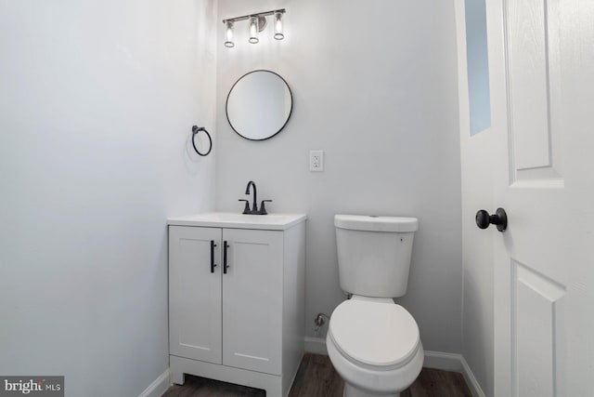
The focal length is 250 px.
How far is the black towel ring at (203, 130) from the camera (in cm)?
150.7
